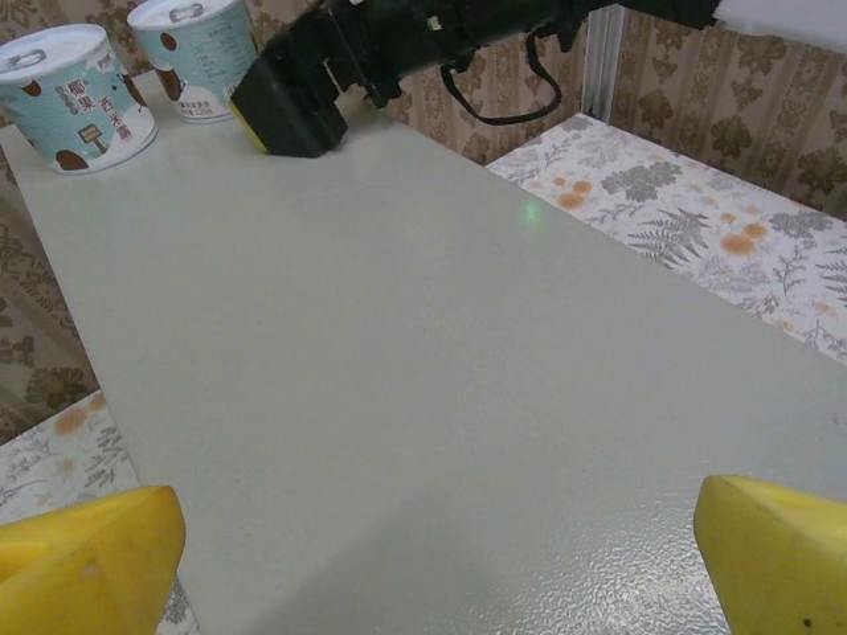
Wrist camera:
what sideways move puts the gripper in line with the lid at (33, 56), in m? 0.239 m left.
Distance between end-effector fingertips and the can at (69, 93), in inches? Roughly 13.3 in.
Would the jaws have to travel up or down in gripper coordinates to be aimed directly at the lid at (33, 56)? Up.
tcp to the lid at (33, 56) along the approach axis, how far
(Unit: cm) Roughly 27.3 cm.
